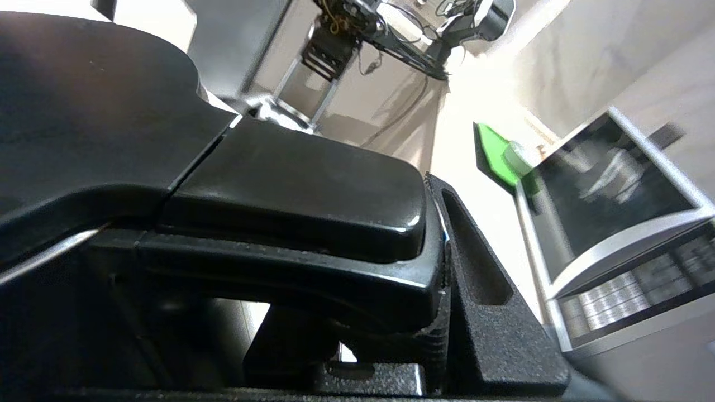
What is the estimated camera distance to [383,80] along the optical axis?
4.820 feet

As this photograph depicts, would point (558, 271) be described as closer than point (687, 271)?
No

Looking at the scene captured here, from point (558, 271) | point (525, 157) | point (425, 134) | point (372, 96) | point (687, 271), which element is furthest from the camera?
point (372, 96)

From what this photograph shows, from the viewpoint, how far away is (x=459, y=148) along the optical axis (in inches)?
36.11

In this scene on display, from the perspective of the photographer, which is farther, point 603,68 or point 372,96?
point 372,96

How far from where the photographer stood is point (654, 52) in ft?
3.88

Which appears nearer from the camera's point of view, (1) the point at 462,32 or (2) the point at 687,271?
(2) the point at 687,271

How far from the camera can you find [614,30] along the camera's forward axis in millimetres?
1177

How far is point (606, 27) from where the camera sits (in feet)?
3.87

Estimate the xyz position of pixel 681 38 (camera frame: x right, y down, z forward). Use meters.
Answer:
(1.022, -0.525, 1.145)

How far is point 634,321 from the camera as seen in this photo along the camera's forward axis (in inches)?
18.83

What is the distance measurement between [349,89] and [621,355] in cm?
131.4

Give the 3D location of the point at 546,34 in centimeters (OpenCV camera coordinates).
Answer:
(63.4, -57.6, 122.7)

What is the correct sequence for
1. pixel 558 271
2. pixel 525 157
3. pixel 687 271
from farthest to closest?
pixel 525 157, pixel 558 271, pixel 687 271

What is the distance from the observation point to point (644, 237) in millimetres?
503

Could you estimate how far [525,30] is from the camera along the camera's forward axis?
4.388 ft

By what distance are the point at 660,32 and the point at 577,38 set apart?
236 millimetres

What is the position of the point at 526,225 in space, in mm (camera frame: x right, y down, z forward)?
(362, 49, 787)

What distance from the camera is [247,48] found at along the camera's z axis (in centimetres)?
145.0

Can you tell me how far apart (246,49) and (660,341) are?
4.999 ft

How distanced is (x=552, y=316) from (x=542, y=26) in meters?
1.06

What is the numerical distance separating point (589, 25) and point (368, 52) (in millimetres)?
733

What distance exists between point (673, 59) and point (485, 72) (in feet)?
1.92
